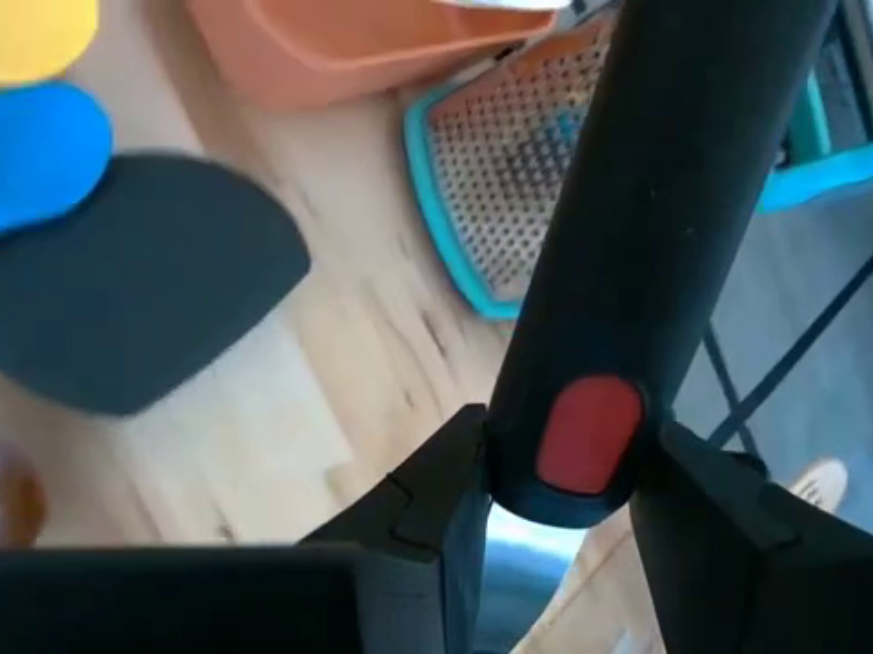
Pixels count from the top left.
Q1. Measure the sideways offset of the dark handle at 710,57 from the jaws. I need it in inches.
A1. 0.6 in to the right or so.

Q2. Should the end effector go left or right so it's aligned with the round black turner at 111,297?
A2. It's left for the round black turner at 111,297.

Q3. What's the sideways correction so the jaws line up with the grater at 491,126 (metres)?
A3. Estimate: 0.017 m to the left.

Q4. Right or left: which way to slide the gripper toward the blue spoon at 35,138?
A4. My answer: left.

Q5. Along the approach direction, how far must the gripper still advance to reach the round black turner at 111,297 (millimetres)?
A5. Estimated 135 mm.

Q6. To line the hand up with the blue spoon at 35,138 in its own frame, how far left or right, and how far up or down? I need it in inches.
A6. Move the gripper 7.8 in to the left and 1.7 in up.

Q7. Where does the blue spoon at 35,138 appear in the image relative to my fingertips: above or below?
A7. In the image, the blue spoon at 35,138 is above the fingertips.

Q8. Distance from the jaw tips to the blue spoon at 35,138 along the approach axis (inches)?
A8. 6.0 in.

